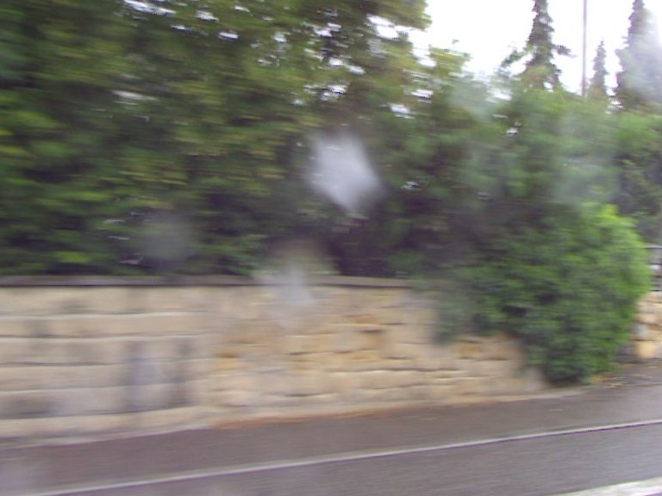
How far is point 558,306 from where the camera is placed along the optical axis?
864 cm

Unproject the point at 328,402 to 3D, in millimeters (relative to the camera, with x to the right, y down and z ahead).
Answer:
(-27, 1339, 7635)

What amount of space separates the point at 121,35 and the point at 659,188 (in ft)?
40.7

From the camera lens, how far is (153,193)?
21.7 feet

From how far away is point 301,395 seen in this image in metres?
7.55

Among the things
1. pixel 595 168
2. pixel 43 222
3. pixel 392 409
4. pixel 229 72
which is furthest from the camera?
pixel 595 168

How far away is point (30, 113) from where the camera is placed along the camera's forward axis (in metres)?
5.89

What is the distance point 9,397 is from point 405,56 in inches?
185

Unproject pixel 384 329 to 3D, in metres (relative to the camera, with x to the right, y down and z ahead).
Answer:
(0.49, 0.74, 8.00)

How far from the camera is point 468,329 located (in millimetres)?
8500

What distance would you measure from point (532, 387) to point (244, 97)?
169 inches

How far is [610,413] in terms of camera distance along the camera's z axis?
7.93 m

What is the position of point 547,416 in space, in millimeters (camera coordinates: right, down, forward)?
(1948, 1464, 7768)

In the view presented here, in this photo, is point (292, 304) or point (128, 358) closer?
point (128, 358)

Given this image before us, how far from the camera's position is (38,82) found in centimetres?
649

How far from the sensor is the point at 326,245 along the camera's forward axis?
8.47m

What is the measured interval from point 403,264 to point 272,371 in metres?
1.60

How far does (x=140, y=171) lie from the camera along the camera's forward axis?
6.43 meters

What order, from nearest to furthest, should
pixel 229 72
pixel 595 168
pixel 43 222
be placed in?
1. pixel 43 222
2. pixel 229 72
3. pixel 595 168

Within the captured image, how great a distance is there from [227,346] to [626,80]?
550 inches

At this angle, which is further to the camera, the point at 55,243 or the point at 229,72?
the point at 229,72

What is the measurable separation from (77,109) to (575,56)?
5.88m
